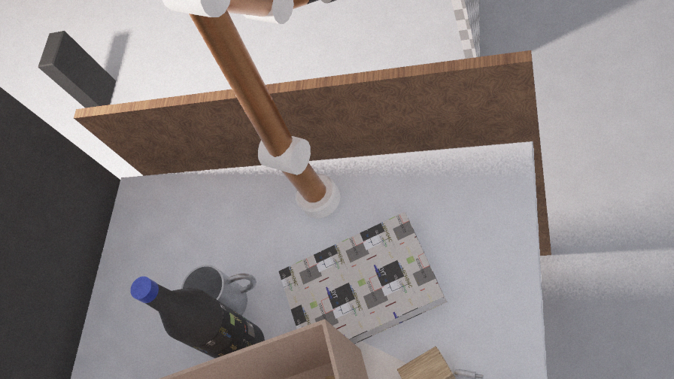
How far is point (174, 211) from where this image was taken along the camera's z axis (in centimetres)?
125.2

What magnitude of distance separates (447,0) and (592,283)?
3.366 feet

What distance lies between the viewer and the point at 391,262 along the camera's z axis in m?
1.034

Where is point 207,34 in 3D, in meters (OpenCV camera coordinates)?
(-0.155, -0.185, 0.791)

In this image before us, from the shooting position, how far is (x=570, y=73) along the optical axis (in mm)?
1863

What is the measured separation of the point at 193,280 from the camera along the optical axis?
1086 millimetres

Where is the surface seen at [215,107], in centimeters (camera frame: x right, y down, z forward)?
(-21.3, -14.3, 115.7)

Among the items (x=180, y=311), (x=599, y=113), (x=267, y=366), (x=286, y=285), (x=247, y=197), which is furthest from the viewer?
(x=599, y=113)

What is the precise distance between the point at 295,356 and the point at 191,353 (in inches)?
9.52

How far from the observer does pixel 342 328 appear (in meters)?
1.010

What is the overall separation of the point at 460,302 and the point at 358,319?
0.158m

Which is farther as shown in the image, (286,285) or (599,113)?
(599,113)

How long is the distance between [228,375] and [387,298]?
0.263m

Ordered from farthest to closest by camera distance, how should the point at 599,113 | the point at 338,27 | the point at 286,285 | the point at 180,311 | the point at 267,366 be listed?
the point at 338,27 > the point at 599,113 > the point at 286,285 > the point at 267,366 > the point at 180,311

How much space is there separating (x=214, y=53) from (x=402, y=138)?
0.475 meters

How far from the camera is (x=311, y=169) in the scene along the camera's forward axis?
1062mm

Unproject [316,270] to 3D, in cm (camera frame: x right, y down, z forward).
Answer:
(-3.4, 13.1, 106.9)

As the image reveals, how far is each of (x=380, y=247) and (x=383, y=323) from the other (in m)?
0.125

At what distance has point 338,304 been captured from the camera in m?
1.031

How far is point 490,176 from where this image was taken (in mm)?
1079

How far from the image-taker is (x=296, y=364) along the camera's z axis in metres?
0.986

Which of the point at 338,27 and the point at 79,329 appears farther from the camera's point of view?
the point at 338,27
